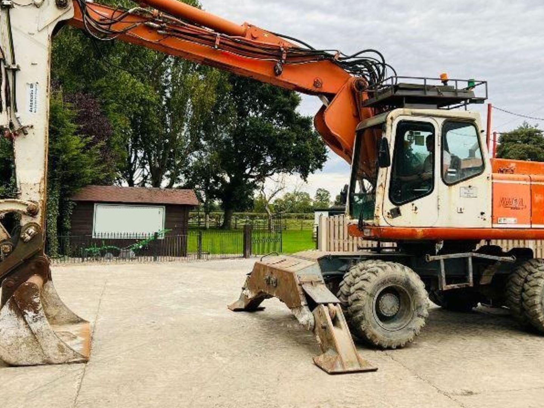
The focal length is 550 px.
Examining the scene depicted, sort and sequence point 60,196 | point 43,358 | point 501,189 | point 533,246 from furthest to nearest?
1. point 60,196
2. point 533,246
3. point 501,189
4. point 43,358

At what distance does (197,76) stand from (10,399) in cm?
3146

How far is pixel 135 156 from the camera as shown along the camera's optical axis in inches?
1495

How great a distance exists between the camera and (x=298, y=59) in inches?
288

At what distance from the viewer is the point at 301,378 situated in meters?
5.15

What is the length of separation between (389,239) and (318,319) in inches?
65.3

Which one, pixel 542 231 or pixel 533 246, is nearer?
pixel 542 231

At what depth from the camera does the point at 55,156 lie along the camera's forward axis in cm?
1873

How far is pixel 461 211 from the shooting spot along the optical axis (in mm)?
6678

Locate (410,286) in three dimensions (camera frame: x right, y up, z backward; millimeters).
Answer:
(1612, -952, -6337)

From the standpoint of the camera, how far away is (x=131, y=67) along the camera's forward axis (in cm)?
2917

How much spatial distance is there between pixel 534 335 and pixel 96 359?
5.48m

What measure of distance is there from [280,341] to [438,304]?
145 inches

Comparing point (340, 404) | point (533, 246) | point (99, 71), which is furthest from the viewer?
point (99, 71)

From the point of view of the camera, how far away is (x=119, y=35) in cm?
670

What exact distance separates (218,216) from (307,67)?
108ft

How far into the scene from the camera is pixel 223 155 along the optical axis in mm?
39909

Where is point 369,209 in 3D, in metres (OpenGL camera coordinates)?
(1.25, -0.06, -7.01)

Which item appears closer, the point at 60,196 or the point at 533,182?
the point at 533,182

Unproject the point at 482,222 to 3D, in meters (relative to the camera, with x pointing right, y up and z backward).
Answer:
(2.63, -0.23, -6.77)

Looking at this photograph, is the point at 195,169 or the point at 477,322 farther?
the point at 195,169

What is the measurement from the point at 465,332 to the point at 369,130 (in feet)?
9.91

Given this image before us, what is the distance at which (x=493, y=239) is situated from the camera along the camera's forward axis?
7.08m
